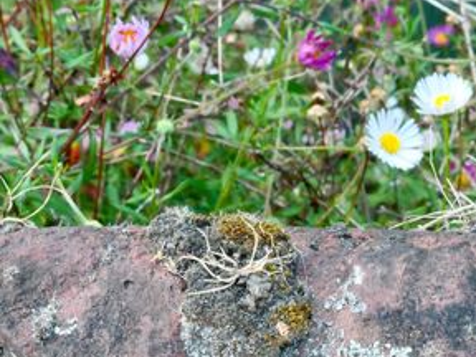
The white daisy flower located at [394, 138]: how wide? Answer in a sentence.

My estimate is 0.018 metres.

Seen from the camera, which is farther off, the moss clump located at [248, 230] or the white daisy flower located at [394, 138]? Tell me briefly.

the white daisy flower

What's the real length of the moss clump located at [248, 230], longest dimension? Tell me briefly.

0.021 metres end to end.

